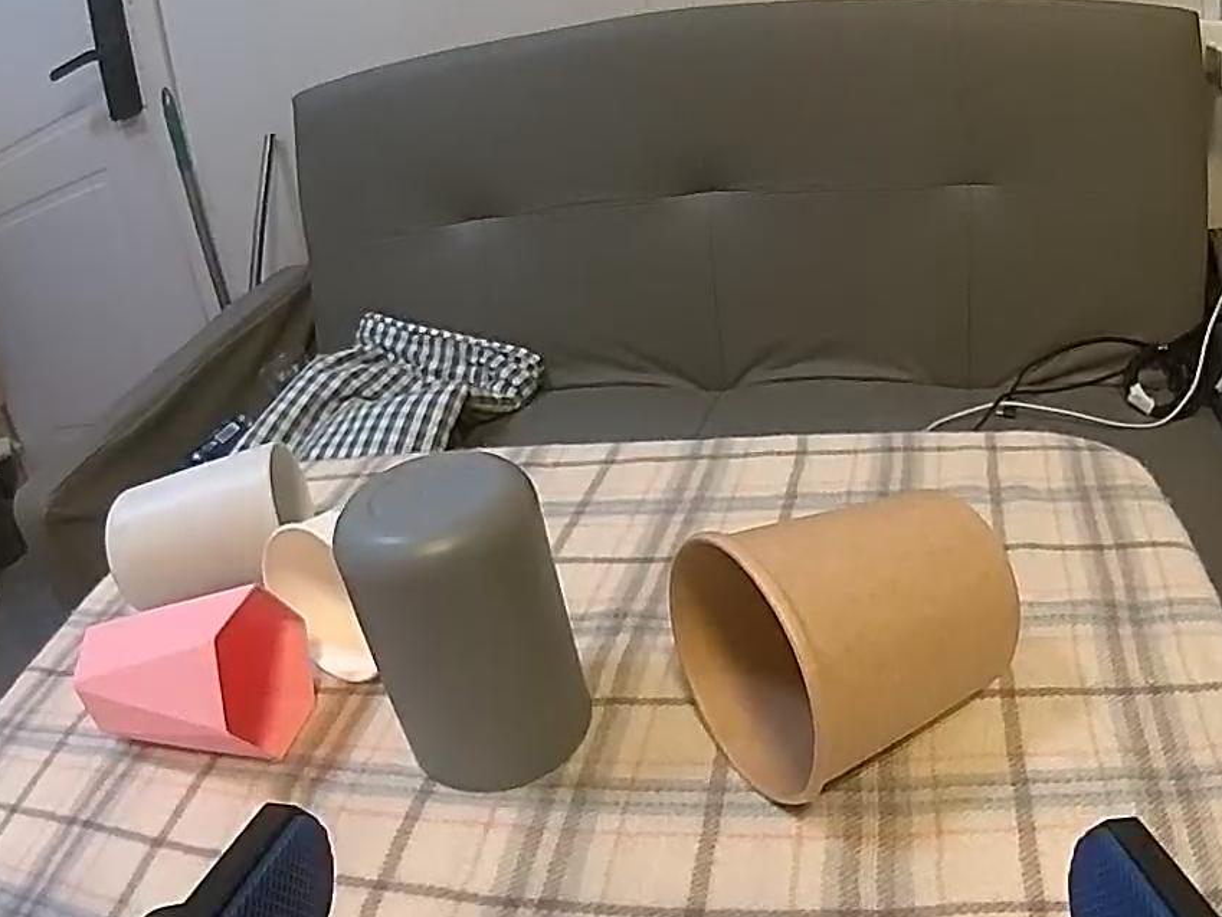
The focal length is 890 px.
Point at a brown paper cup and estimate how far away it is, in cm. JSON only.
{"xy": [829, 635], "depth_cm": 23.8}
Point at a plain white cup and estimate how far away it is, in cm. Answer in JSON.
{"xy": [301, 563], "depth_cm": 33.5}
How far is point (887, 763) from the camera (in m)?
0.288
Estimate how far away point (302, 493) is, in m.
0.432
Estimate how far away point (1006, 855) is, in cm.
24.9
